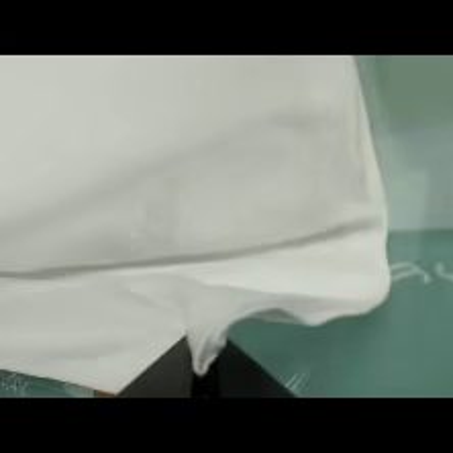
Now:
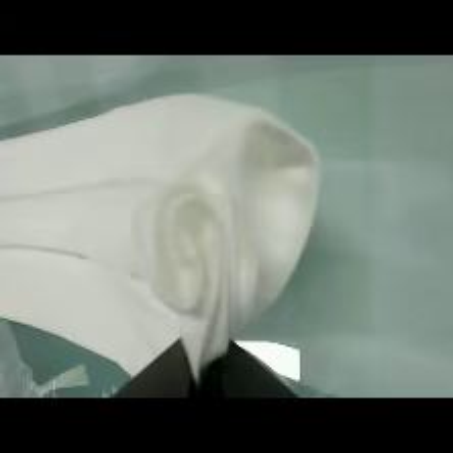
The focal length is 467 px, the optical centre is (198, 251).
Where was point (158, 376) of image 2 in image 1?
on the gripper
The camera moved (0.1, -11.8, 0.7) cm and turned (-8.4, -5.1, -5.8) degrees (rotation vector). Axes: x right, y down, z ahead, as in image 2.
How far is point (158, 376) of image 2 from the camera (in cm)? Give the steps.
In image 1: it moves with the camera, so can't triangulate
Estimated depth ≈ 14.5 cm
